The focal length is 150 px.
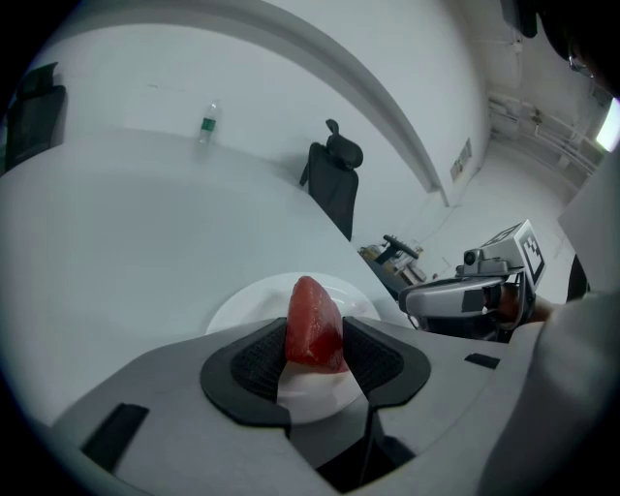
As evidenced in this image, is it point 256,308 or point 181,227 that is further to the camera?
point 181,227

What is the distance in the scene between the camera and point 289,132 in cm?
69.7

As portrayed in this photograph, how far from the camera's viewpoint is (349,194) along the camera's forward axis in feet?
2.73

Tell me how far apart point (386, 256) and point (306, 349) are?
93.2cm

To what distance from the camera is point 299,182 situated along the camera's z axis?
608 millimetres

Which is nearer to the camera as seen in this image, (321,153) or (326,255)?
(326,255)

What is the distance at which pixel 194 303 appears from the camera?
0.09m

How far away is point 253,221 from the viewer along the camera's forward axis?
22.4 cm

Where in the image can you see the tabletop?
[127, 224]

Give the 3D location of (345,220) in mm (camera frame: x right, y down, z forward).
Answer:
(189, -160, 853)

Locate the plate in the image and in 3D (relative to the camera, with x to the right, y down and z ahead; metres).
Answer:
(242, 308), at (-0.057, 0.050, 0.106)

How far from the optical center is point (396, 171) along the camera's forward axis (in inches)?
46.50

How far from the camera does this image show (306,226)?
307 mm

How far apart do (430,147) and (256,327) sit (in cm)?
162.1

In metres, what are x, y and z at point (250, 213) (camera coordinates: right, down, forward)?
(-0.109, -0.058, 0.238)

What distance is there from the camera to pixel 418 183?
1.39 metres

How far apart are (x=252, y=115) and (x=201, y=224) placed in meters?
0.78

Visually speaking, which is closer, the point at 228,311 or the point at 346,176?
the point at 228,311

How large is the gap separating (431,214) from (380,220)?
98.1 centimetres
